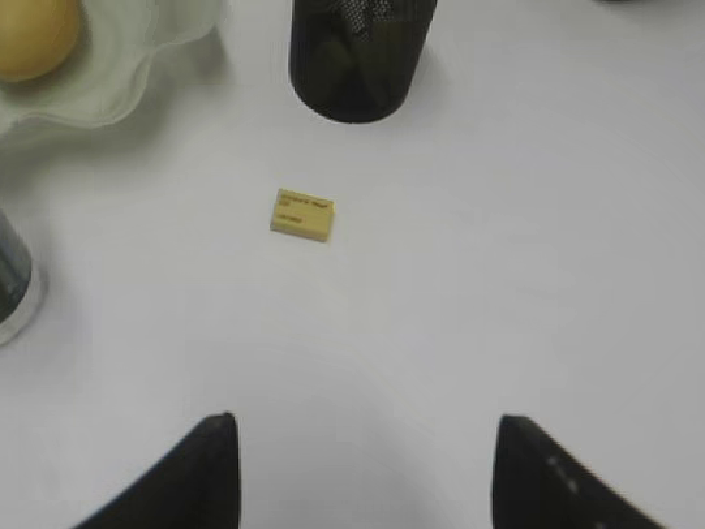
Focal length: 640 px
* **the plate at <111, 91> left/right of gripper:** left
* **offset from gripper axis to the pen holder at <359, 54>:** left 0 cm, up 7 cm
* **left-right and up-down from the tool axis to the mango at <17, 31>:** left 17 cm, up 8 cm
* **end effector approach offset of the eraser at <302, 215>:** 23 cm
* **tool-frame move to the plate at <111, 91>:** left 13 cm, up 5 cm, forward 25 cm
